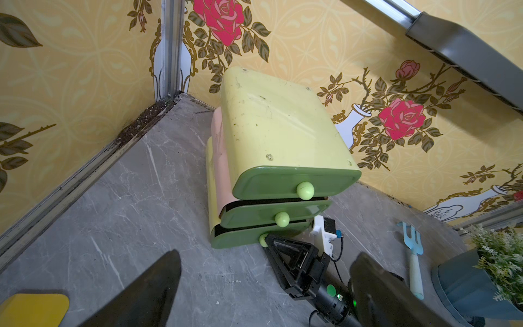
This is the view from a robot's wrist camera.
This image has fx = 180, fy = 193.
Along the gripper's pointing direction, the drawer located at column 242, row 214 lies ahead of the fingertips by 0.139 metres.
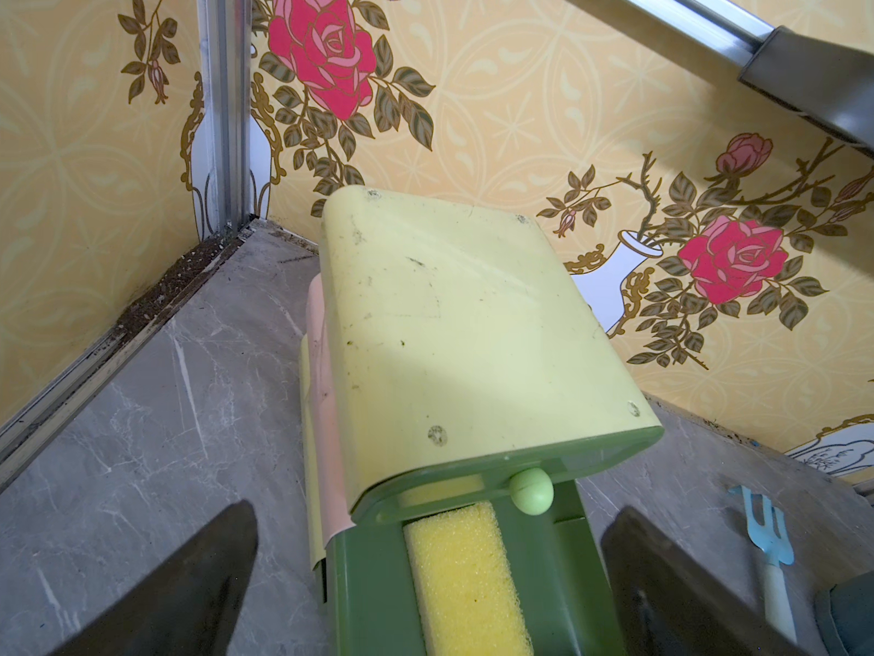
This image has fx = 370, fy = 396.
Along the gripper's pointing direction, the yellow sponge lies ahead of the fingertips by 0.095 metres.
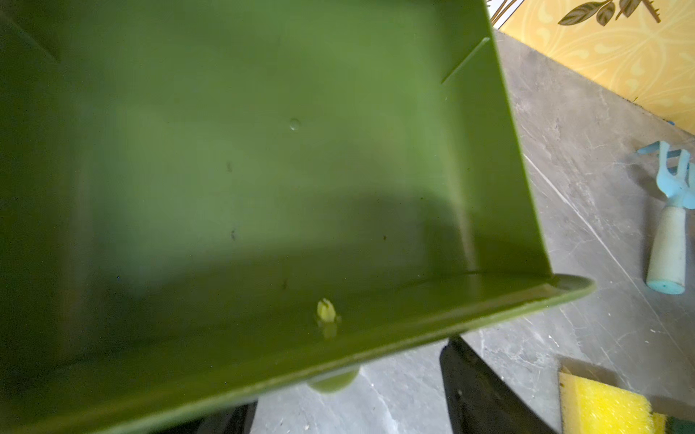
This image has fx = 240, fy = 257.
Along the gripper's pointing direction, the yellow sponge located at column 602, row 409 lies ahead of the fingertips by 0.043 metres.
